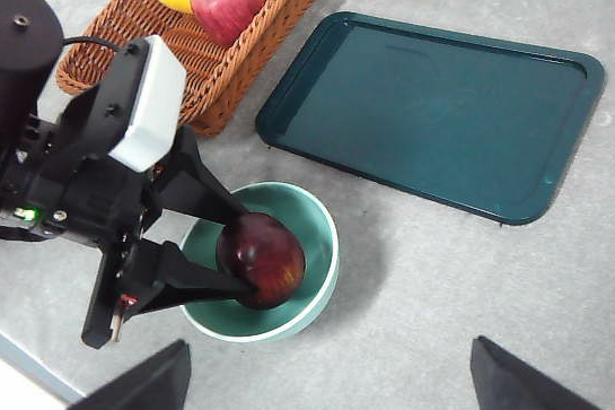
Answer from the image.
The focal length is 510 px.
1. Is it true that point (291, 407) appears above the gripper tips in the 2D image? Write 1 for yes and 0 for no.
0.
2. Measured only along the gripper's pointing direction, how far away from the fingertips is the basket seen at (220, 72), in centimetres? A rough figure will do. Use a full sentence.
Ignoring sideways offset, the basket seen at (220, 72) is ahead of the fingertips along the gripper's pointing direction by 35 cm.
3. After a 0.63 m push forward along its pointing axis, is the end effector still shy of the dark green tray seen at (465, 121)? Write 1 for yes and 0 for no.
0
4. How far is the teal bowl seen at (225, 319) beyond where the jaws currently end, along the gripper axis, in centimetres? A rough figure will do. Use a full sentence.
The approach-axis offset between the TCP and the teal bowl seen at (225, 319) is 21 cm.
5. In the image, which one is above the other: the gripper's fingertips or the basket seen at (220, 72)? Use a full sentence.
The basket seen at (220, 72) appears above the gripper's fingertips in the image.
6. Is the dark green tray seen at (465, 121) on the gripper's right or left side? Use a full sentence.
Horizontally, the dark green tray seen at (465, 121) is offset from the gripper to the right.
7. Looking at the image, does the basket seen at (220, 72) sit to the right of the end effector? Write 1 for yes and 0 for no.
0
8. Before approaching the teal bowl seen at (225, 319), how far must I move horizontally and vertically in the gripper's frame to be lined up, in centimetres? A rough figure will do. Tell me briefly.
Shift 8 cm left and 12 cm down.
